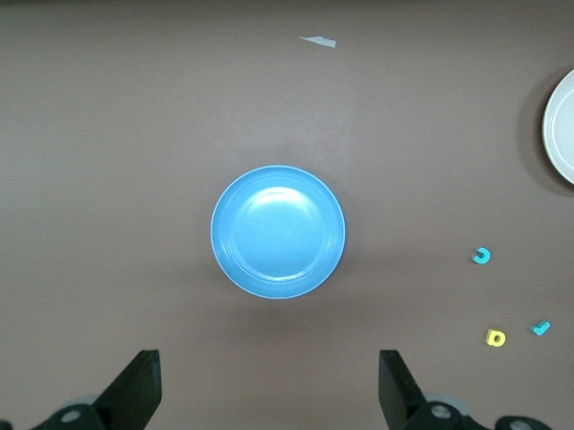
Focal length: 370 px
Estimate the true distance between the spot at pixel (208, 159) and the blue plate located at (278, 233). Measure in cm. 15.4cm
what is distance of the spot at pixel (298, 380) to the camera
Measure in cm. 58.4cm
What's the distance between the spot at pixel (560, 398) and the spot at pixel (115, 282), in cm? 72.7cm
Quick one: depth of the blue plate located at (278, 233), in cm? 56.4cm
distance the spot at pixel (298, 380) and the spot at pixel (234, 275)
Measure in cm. 19.9cm
